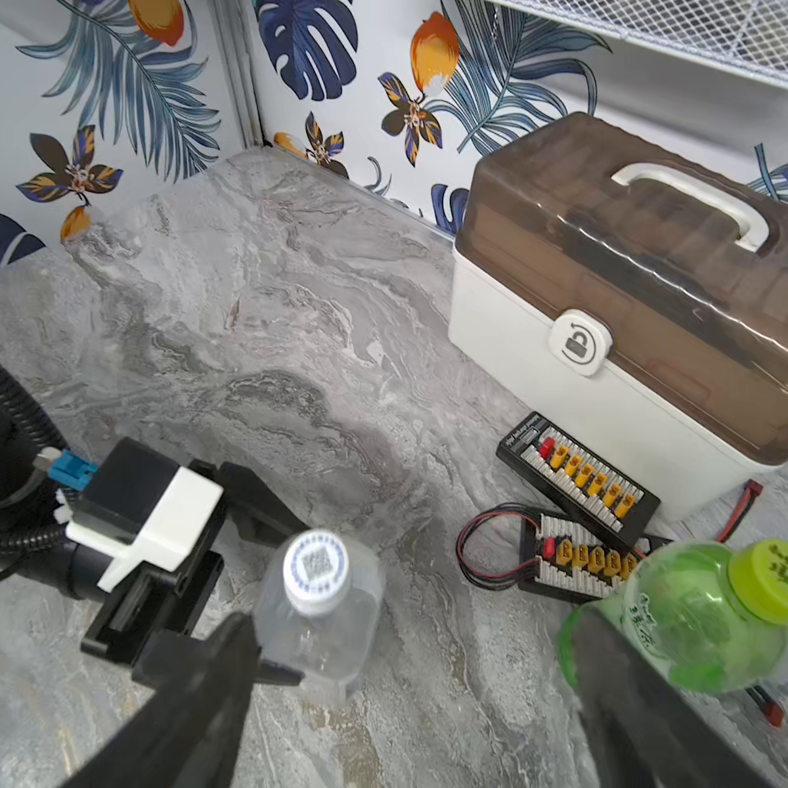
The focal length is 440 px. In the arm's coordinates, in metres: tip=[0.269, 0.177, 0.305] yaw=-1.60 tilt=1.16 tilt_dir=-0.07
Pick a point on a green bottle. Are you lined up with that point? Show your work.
Green bottle: at (705, 605)
Going straight down, the gripper lands at: (381, 736)
Offset right in the image ≈ 0.146 m
Offset up in the image ≈ 0.038 m
Image right, in the arm's axes = (cos(yaw), sin(yaw)) = (cos(-1.60), sin(-1.60)) = (-0.029, -1.000)
Image up, in the arm's axes = (-sin(yaw), cos(yaw)) = (1.000, -0.029)
Move = offset right × image right + offset up × image up = 0.146 × (-0.029, -1.000) + 0.038 × (1.000, -0.029) = (0.034, -0.147) m
Goal = tip + move = (0.269, 0.177) + (0.034, -0.147) = (0.303, 0.030) m
Length of the move = √(0.034² + (-0.147)²) = 0.151 m
Lined up (within 0.02 m)? 0.151 ≥ 0.02, so no
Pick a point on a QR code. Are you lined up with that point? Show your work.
QR code: at (315, 559)
Going straight down, the gripper lands at: (381, 736)
Offset right in the image ≈ -0.036 m
Offset up in the image ≈ 0.046 m
Image right, in the arm's axes = (cos(yaw), sin(yaw)) = (cos(-1.60), sin(-1.60)) = (-0.029, -1.000)
Image up, in the arm's axes = (-sin(yaw), cos(yaw)) = (1.000, -0.029)
Move = offset right × image right + offset up × image up = -0.036 × (-0.029, -1.000) + 0.046 × (1.000, -0.029) = (0.047, 0.035) m
Goal = tip + move = (0.269, 0.177) + (0.047, 0.035) = (0.316, 0.212) m
Length of the move = √(0.047² + 0.035²) = 0.059 m
Lined up (within 0.02 m)? 0.059 ≥ 0.02, so no
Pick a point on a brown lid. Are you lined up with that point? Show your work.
Brown lid: at (753, 335)
Going straight down, the gripper lands at: (381, 736)
Offset right in the image ≈ 0.229 m
Offset up in the image ≈ 0.190 m
Image right, in the arm's axes = (cos(yaw), sin(yaw)) = (cos(-1.60), sin(-1.60)) = (-0.029, -1.000)
Image up, in the arm's axes = (-sin(yaw), cos(yaw)) = (1.000, -0.029)
Move = offset right × image right + offset up × image up = 0.229 × (-0.029, -1.000) + 0.190 × (1.000, -0.029) = (0.183, -0.235) m
Goal = tip + move = (0.269, 0.177) + (0.183, -0.235) = (0.452, -0.058) m
Length of the move = √(0.183² + (-0.235)²) = 0.298 m
Lined up (within 0.02 m)? 0.298 ≥ 0.02, so no
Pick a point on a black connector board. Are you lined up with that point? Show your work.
Black connector board: at (578, 480)
Going straight down, the gripper lands at: (381, 736)
Offset right in the image ≈ 0.175 m
Offset up in the image ≈ 0.183 m
Image right, in the arm's axes = (cos(yaw), sin(yaw)) = (cos(-1.60), sin(-1.60)) = (-0.029, -1.000)
Image up, in the arm's axes = (-sin(yaw), cos(yaw)) = (1.000, -0.029)
Move = offset right × image right + offset up × image up = 0.175 × (-0.029, -1.000) + 0.183 × (1.000, -0.029) = (0.178, -0.180) m
Goal = tip + move = (0.269, 0.177) + (0.178, -0.180) = (0.447, -0.003) m
Length of the move = √(0.178² + (-0.180)²) = 0.253 m
Lined up (within 0.02 m)? 0.253 ≥ 0.02, so no
